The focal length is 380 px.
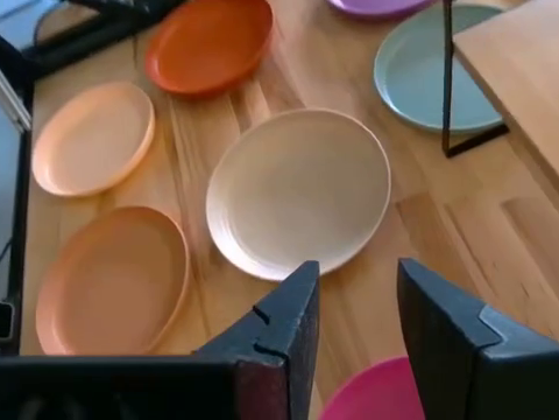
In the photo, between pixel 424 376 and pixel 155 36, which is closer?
pixel 424 376

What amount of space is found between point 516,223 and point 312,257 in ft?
0.656

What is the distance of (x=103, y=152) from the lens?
55.4cm

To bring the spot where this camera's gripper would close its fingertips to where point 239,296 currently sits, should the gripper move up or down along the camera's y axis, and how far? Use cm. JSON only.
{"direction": "down", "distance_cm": 7.1}

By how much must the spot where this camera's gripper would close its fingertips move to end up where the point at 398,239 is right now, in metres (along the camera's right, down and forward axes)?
(0.096, 0.011, 0.258)

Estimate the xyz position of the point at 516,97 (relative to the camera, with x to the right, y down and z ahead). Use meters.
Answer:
(0.154, -0.073, 0.228)

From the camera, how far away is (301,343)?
69 mm

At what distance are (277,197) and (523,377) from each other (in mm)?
389

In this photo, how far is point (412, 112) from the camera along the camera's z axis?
415 millimetres

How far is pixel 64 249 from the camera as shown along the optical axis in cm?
47.9

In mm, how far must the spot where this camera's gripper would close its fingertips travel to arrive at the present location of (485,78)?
208

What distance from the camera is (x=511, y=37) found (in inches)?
9.73

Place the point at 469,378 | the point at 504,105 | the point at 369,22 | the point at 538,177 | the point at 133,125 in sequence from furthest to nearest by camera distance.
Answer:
1. the point at 133,125
2. the point at 369,22
3. the point at 538,177
4. the point at 504,105
5. the point at 469,378

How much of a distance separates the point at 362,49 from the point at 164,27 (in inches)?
11.95

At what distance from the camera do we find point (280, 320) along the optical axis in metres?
0.069

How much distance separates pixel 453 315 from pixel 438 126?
13.94 inches

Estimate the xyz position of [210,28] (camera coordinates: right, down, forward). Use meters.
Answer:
(-0.104, -0.275, 0.587)

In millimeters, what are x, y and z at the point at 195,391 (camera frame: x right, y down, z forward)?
(-8, 17, 36)

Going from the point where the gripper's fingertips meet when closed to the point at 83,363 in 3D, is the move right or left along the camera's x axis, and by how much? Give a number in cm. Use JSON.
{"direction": "left", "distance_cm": 4.1}

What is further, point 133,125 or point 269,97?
point 133,125

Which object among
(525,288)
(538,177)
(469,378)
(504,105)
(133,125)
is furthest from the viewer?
(133,125)

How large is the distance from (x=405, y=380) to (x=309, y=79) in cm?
37.2

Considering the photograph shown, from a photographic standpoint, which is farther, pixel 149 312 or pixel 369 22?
pixel 369 22

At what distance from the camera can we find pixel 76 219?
1.699 ft

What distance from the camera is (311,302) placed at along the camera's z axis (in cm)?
8.0

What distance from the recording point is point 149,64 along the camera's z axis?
561 millimetres

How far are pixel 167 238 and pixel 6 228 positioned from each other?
0.259m
